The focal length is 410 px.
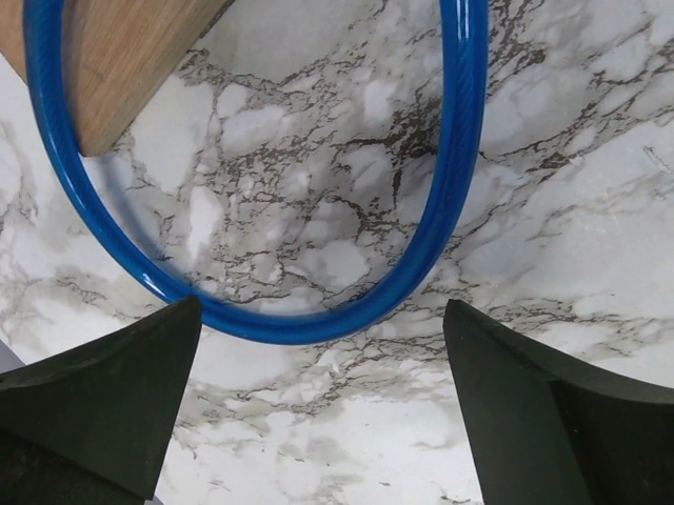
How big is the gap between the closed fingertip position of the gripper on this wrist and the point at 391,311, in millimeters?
46

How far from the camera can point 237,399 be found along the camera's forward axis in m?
0.250

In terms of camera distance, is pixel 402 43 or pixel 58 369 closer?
pixel 58 369

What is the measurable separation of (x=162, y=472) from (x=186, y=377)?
0.245m

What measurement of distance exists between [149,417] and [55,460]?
3.6cm

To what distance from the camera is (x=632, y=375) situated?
15.8 centimetres

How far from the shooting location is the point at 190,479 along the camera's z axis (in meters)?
0.313

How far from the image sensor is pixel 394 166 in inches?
6.14

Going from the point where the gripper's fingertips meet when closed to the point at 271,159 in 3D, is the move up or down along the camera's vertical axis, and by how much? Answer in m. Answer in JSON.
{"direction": "up", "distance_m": 0.060}

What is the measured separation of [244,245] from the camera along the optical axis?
198mm

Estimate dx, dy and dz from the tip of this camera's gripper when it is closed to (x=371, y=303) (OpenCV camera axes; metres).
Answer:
(0.019, 0.000, 0.023)

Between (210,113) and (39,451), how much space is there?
14.0 cm

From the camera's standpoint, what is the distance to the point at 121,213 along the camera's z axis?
217 mm

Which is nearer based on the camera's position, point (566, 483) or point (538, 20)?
point (566, 483)

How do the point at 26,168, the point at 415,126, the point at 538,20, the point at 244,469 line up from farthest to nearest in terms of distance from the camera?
the point at 244,469
the point at 26,168
the point at 415,126
the point at 538,20

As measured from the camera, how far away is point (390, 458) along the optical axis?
22.5cm

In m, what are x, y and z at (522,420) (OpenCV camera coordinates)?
(0.039, 0.035, 0.087)

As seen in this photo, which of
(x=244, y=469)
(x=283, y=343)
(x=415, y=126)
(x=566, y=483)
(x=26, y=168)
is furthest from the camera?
(x=244, y=469)

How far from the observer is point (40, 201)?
0.775 feet

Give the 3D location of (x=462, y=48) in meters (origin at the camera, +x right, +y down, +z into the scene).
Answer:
(0.035, -0.059, 0.116)

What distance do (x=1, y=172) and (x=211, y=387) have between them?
0.176 metres

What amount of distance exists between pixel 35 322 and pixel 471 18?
33.5cm

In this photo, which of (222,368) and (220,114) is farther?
(222,368)

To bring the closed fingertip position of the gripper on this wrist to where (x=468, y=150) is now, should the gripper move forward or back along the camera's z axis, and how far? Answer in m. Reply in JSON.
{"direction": "back", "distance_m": 0.021}

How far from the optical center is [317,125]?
160 mm

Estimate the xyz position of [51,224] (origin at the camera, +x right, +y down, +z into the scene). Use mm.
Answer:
(-171, -20, 242)

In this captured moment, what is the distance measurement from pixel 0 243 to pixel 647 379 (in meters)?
0.363
